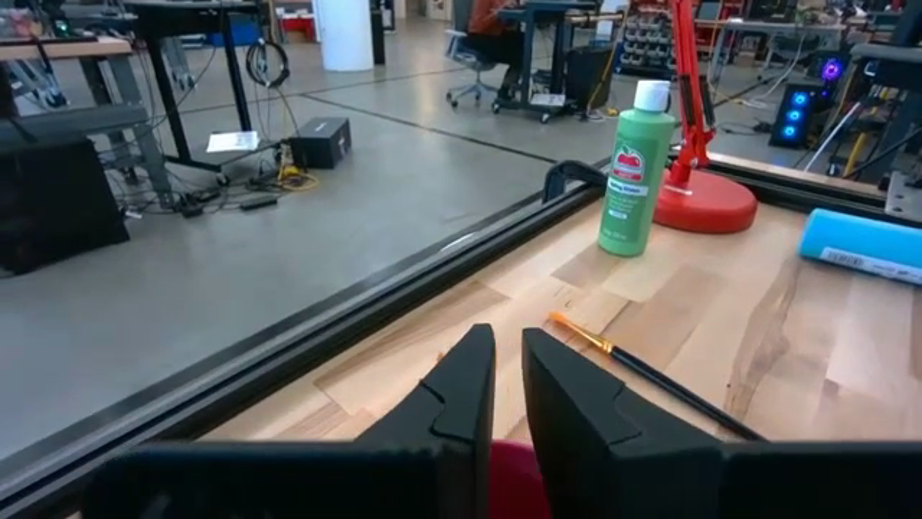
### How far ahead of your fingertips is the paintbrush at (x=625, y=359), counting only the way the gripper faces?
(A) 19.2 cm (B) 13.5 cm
(A) 19.2 cm

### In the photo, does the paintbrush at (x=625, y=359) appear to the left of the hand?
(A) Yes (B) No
(B) No

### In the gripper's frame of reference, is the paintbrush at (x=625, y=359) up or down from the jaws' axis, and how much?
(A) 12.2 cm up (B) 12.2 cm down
(B) 12.2 cm down

